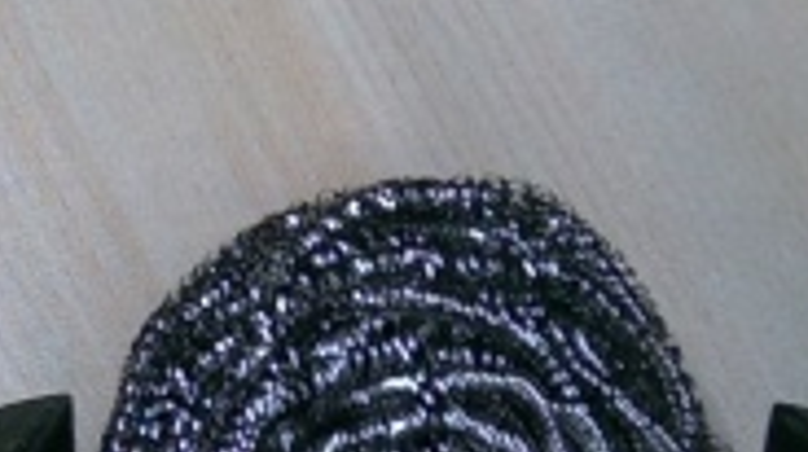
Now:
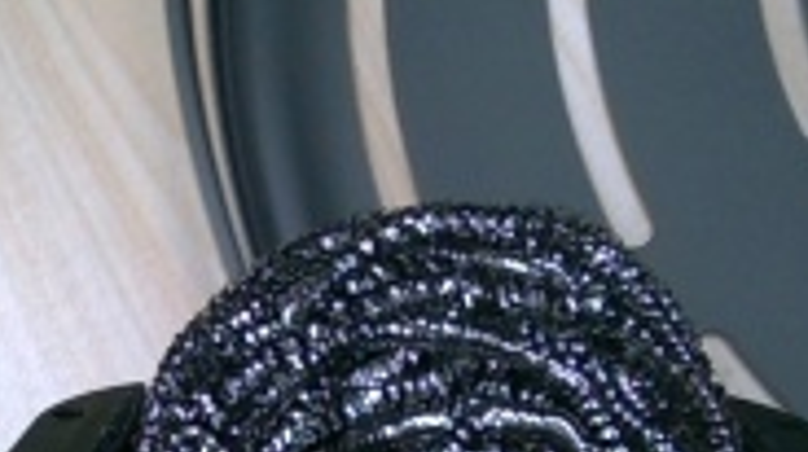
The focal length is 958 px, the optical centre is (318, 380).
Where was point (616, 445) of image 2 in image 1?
moved
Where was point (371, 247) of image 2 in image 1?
on the gripper
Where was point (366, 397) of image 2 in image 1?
moved
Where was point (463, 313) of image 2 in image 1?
moved
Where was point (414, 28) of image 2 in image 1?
out of view
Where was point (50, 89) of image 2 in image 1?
out of view
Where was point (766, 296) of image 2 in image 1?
out of view
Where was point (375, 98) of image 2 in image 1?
out of view
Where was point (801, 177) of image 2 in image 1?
out of view
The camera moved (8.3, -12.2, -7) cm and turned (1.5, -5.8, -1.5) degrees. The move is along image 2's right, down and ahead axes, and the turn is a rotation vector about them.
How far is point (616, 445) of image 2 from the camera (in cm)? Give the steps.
Match in image 1: it moved, so can't triangulate
Estimated depth ~ 6.5 cm
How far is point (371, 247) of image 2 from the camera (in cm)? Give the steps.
Match in image 1: it moves with the camera, so can't triangulate
Estimated depth ~ 7.1 cm
